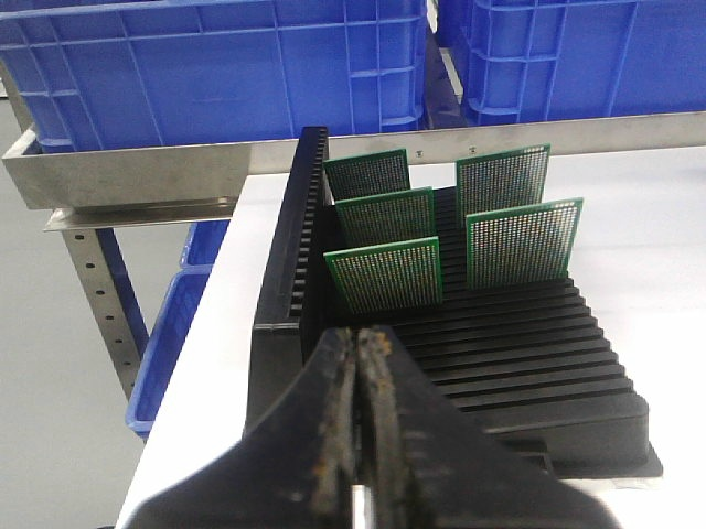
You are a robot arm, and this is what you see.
- the spot at (471, 49) z-depth: 554mm
- measured depth of the spot at (588, 173): 538mm
- the spot at (471, 49) to the spot at (158, 132) dist: 334mm
- range to the spot at (180, 43): 508mm
